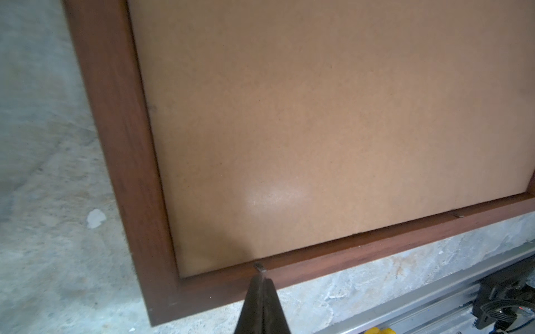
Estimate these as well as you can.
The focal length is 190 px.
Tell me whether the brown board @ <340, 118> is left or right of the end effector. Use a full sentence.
The brown board @ <340, 118> is positioned to the gripper's right.
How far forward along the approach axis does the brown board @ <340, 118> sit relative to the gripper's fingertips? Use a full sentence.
Along the gripper's pointing direction, the brown board @ <340, 118> lies ahead of the fingertips by 0.036 m.
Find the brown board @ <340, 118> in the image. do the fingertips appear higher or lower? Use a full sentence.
The fingertips are lower in the image.
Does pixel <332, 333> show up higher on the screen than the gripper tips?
No.
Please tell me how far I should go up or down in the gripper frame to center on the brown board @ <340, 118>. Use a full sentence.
The up/down move of the end effector in its own frame that lines it up with the brown board @ <340, 118> is 0.069 m up.
